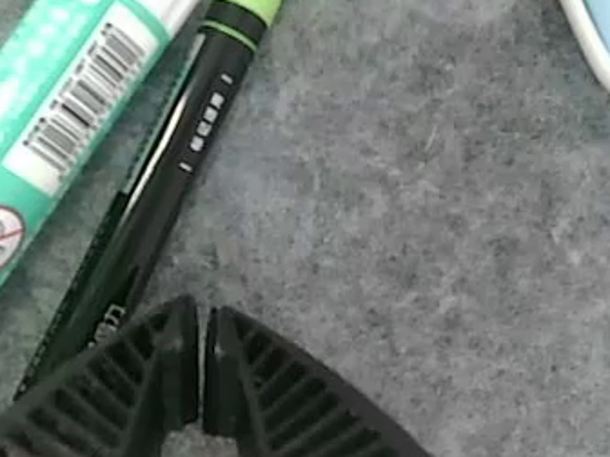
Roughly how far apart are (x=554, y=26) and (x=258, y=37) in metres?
0.06

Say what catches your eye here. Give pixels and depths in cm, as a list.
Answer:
- black green-capped marker (196, 106): 12.6 cm

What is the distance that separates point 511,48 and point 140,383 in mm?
89

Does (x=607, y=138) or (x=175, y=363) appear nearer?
(x=175, y=363)

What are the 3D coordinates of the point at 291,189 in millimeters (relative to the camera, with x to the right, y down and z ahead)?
(-2, -7, 139)

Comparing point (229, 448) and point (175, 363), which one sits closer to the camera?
point (175, 363)

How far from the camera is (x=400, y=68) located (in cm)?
14.4

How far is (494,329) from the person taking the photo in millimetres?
148

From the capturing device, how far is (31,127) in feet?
0.36

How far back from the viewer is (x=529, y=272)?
150 millimetres

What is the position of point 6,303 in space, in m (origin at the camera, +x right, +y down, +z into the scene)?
(-0.047, 0.012, 0.128)

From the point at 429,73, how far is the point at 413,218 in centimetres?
2.6

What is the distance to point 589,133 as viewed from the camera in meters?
0.15

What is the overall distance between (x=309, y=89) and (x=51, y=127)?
4.6 cm

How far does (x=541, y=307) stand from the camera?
0.15 m

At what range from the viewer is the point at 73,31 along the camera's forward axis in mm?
113

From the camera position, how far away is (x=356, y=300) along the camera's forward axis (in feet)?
0.47

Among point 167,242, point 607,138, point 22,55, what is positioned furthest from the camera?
point 607,138
